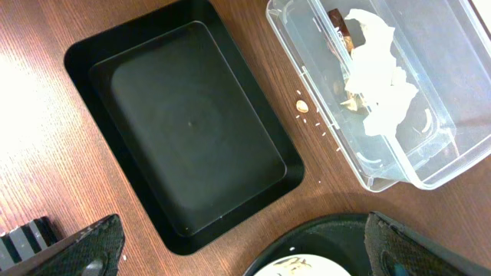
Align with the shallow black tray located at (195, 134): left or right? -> Left
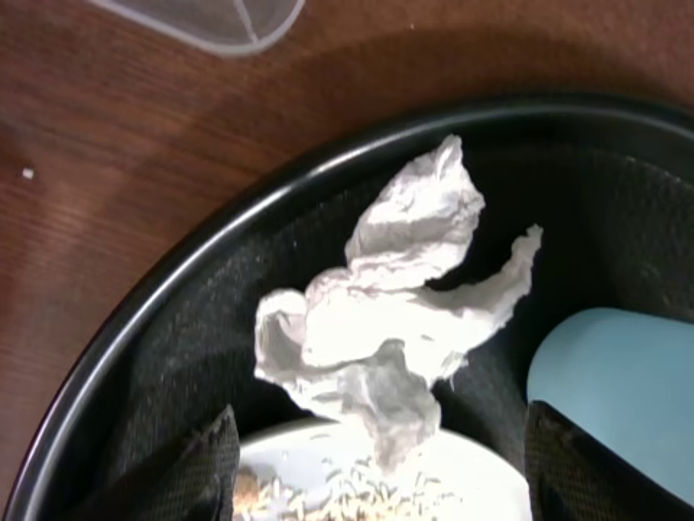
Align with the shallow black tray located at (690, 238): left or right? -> Right
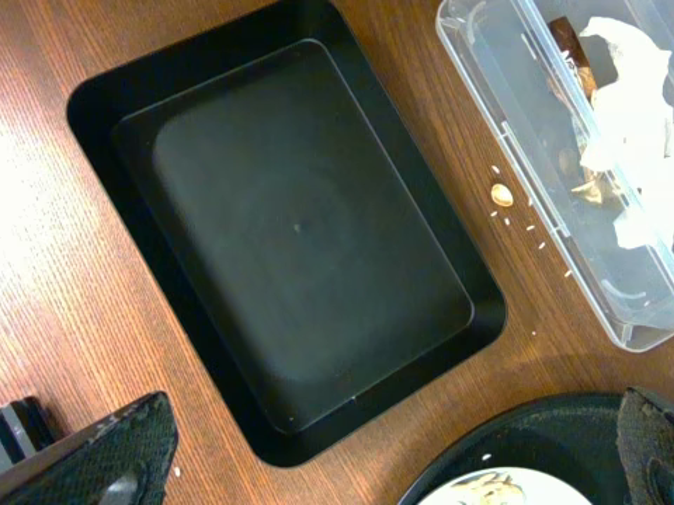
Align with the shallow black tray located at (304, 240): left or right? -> Left
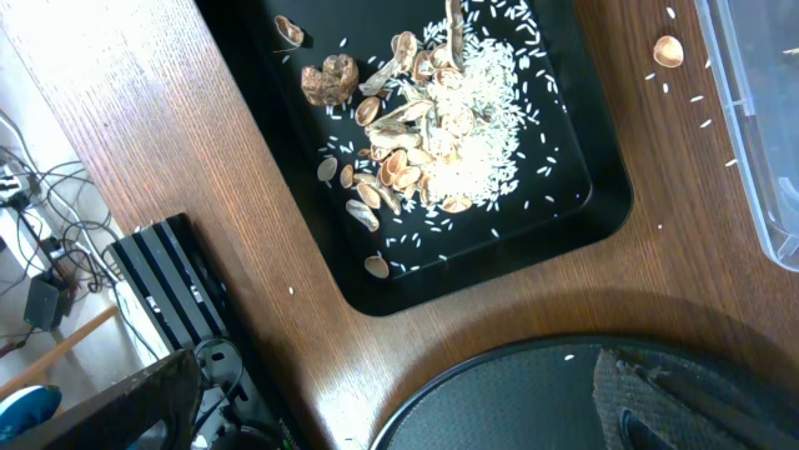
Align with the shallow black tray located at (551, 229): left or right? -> Right
